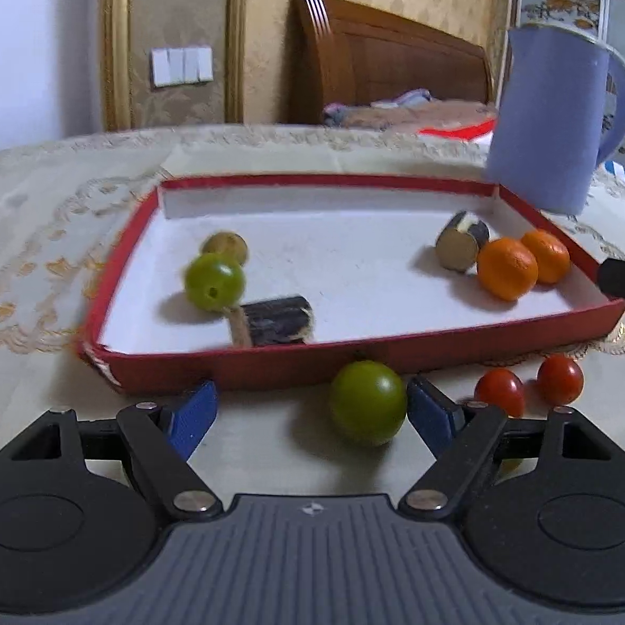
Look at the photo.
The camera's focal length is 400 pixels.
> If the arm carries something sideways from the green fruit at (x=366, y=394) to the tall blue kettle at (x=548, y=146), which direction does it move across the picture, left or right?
right
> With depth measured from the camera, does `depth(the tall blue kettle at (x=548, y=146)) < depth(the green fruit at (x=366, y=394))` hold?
no
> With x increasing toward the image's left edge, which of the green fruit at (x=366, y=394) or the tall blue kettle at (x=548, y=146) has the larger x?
the green fruit
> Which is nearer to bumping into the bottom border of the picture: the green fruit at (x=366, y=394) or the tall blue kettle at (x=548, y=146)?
the green fruit
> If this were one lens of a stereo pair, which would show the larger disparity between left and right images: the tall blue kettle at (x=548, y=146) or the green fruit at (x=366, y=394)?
the green fruit
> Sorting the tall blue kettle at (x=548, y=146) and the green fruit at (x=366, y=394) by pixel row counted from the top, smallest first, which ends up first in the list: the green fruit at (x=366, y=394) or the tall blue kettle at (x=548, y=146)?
the tall blue kettle
